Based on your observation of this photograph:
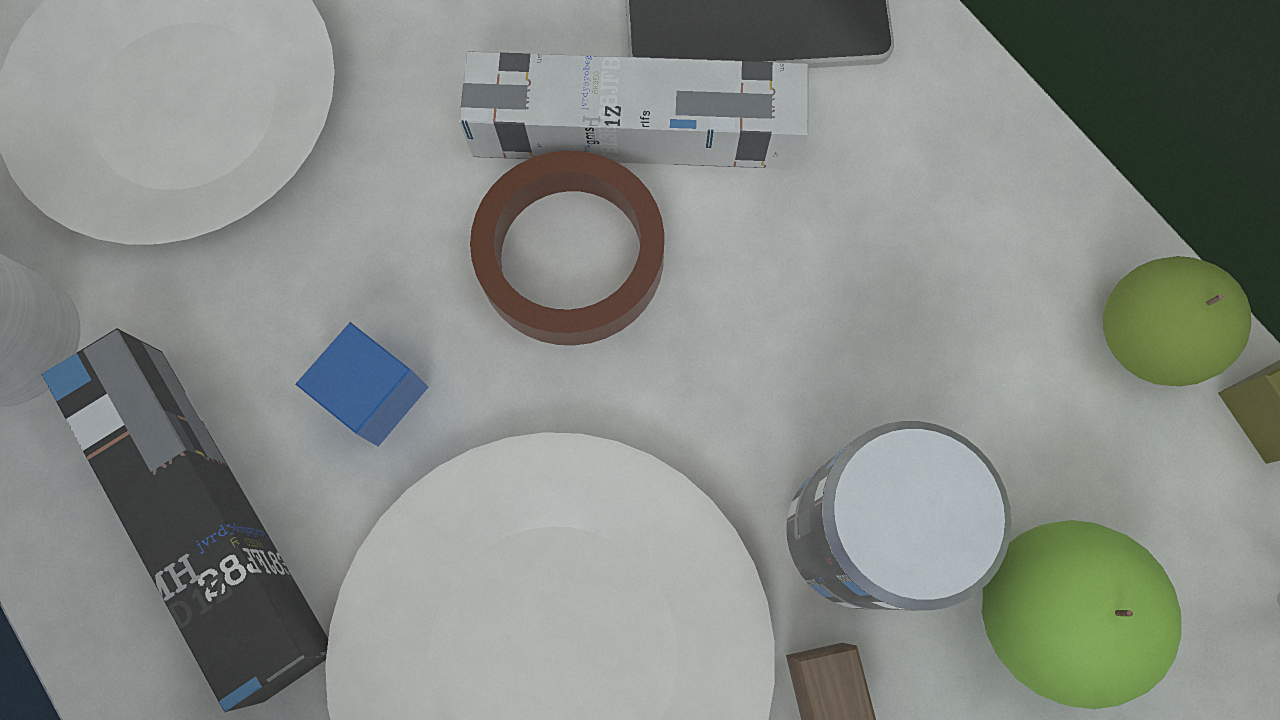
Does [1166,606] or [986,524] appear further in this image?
[1166,606]

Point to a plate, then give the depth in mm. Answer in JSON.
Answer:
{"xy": [162, 111], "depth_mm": 533}

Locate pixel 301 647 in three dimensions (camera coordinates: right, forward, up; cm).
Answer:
(-15.2, 42.4, -12.9)

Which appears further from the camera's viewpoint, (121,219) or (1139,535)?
(121,219)

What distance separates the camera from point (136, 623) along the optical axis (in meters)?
0.467

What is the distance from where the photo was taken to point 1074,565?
40.1cm

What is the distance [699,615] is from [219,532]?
0.745ft

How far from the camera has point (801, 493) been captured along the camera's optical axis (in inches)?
17.51

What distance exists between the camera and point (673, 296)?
1.661 feet

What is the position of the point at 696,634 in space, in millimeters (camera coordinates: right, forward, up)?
(27, 455, -132)

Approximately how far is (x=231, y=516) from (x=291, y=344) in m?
0.100

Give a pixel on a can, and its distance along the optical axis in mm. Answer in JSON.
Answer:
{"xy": [901, 520], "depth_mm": 367}

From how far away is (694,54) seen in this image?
533 mm

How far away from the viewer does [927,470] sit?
0.372 m

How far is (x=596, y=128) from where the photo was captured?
1.603 ft

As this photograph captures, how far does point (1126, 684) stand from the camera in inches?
15.48

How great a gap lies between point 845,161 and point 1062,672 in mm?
281

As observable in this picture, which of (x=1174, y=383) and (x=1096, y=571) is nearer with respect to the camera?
(x=1096, y=571)

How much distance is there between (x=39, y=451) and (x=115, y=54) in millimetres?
229
